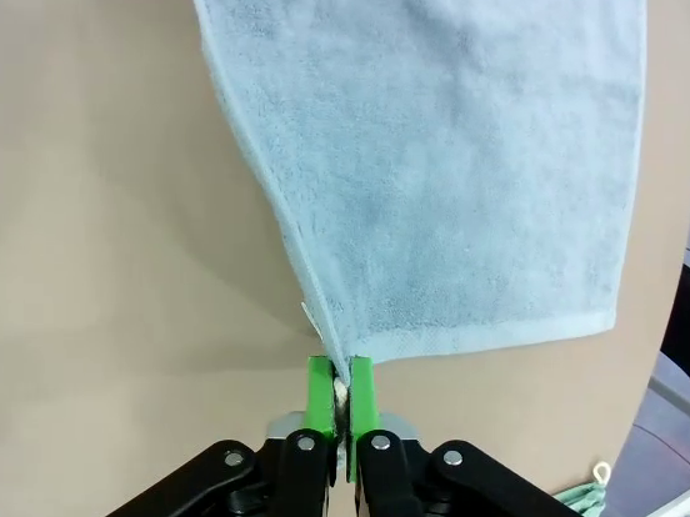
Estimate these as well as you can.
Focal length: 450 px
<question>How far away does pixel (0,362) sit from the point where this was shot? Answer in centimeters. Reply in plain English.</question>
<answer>Measured from the camera, pixel (0,362) is 21.0 cm away.</answer>
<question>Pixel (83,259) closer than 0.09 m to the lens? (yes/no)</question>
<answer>no</answer>
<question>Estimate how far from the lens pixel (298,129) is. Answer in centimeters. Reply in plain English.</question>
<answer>The distance between the lens and pixel (298,129) is 22.4 cm.</answer>
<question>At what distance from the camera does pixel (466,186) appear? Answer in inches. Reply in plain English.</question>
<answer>Along the camera's viewing axis, pixel (466,186) is 10.1 in out.</answer>
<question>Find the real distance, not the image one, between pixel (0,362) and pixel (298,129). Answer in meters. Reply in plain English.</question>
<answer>Pixel (298,129) lies at a distance from pixel (0,362) of about 0.222 m.</answer>
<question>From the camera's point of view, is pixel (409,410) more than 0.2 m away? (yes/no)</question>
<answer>yes</answer>
